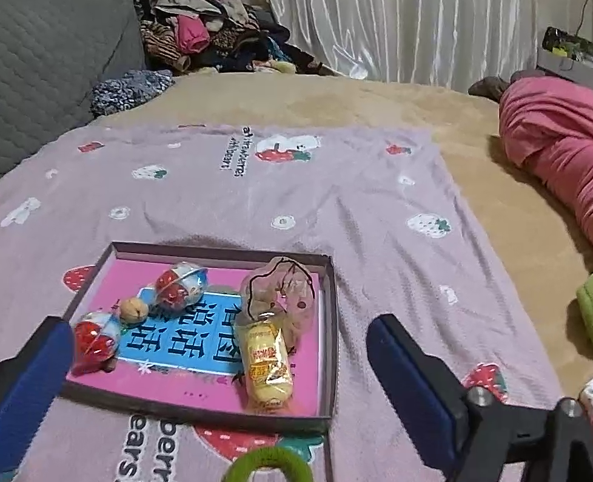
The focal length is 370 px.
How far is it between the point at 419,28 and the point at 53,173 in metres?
2.483

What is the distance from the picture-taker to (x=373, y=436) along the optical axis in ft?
1.009

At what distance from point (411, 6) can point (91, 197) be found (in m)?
2.466

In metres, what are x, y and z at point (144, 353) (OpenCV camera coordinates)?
(-0.162, 0.126, 0.373)

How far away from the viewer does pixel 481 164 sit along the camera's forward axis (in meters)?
0.819

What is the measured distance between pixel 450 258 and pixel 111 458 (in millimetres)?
492

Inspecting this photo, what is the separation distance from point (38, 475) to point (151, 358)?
0.180 metres

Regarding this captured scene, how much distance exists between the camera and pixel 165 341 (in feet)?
1.272

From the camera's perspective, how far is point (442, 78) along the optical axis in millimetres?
2424

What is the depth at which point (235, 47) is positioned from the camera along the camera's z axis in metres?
1.672

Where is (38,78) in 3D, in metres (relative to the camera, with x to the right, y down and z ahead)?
(-0.744, -0.481, 0.826)

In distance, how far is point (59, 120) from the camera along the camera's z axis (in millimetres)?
943

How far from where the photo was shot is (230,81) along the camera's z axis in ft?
4.612

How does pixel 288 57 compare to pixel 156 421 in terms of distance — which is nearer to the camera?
pixel 156 421

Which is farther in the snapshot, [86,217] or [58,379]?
[86,217]

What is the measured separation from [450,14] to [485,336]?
8.542ft

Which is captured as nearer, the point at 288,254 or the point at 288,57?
the point at 288,254

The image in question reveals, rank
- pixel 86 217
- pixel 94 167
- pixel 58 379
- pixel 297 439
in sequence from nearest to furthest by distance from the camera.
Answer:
pixel 58 379 → pixel 297 439 → pixel 86 217 → pixel 94 167

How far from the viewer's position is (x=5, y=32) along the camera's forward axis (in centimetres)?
66.6

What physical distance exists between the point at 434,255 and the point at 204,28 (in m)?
1.628

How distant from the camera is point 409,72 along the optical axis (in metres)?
2.386

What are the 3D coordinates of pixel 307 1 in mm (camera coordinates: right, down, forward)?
(137, -1535, 2066)

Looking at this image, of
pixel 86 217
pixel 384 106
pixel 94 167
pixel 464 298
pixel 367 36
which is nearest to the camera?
pixel 464 298
